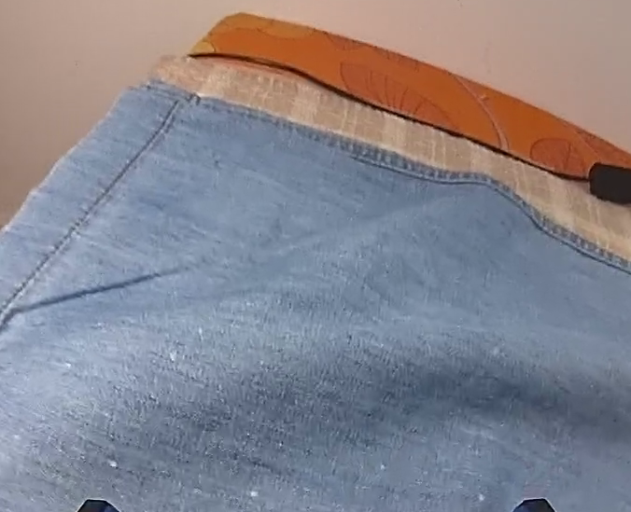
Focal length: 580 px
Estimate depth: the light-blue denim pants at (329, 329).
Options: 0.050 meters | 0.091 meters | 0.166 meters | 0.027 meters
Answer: 0.166 meters
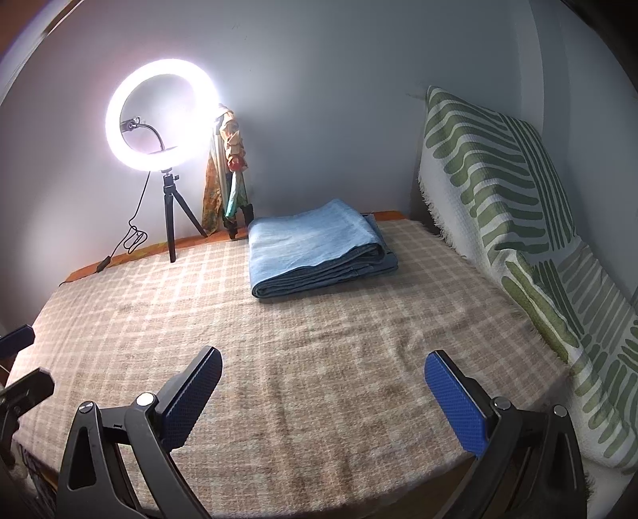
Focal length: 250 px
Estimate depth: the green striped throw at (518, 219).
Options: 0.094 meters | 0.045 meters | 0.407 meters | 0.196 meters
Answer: 0.407 meters
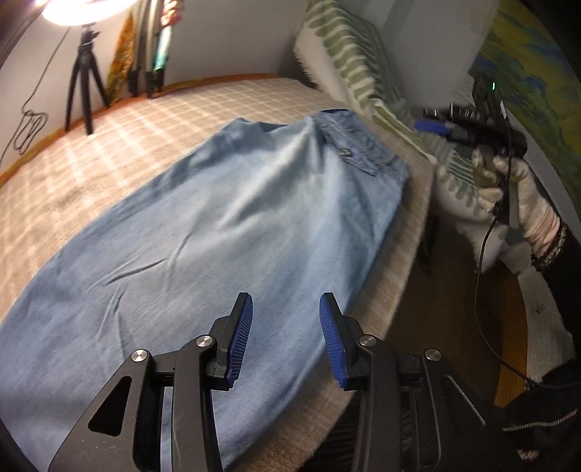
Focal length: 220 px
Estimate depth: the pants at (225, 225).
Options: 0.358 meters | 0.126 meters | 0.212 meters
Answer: 0.212 meters
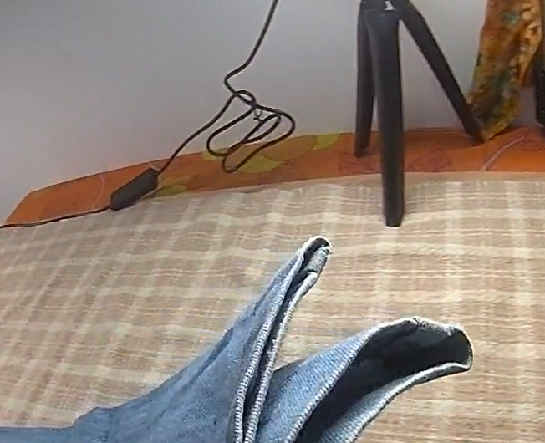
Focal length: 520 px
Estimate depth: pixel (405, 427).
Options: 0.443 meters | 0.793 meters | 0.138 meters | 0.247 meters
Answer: 0.247 meters
